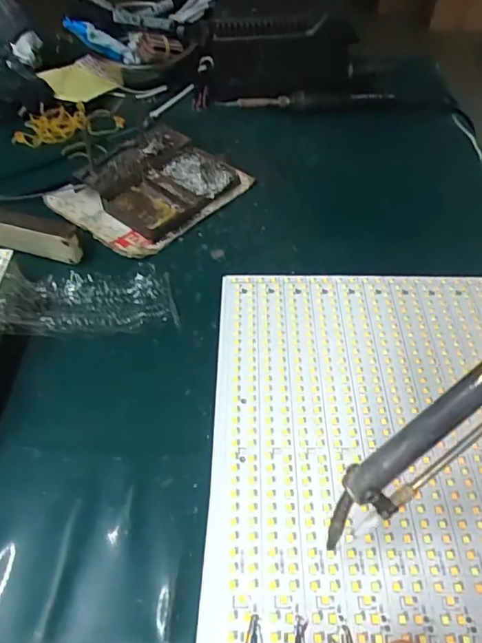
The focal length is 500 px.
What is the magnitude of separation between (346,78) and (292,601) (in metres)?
0.507

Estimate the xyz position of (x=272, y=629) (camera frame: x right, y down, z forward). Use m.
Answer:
(0.013, 0.130, 0.212)

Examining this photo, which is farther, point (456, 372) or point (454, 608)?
point (456, 372)

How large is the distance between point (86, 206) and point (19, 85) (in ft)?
0.576

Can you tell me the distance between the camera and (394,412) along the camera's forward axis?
279 mm

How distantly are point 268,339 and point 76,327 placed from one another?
0.432 ft

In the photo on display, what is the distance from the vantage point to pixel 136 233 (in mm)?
418

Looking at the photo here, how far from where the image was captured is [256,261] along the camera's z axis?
15.98 inches

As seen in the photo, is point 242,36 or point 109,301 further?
point 242,36

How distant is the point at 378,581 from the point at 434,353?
5.43 inches

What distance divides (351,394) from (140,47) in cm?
44.6

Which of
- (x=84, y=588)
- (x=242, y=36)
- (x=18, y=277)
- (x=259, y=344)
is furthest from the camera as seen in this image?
(x=242, y=36)

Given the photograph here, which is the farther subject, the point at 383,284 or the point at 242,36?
the point at 242,36

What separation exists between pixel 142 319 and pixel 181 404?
74 mm

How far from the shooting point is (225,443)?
268 mm

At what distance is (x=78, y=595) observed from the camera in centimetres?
24.5

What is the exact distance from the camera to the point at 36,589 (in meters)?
0.247

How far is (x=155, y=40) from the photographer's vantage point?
1.742 ft

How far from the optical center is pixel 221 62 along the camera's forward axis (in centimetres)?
52.6

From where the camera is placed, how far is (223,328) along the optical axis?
32.3cm

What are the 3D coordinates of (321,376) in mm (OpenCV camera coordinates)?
(48, 32, 296)

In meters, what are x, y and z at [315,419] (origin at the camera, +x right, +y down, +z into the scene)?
(0.041, 0.054, 0.277)

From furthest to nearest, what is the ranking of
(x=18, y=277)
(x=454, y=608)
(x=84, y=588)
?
1. (x=18, y=277)
2. (x=84, y=588)
3. (x=454, y=608)
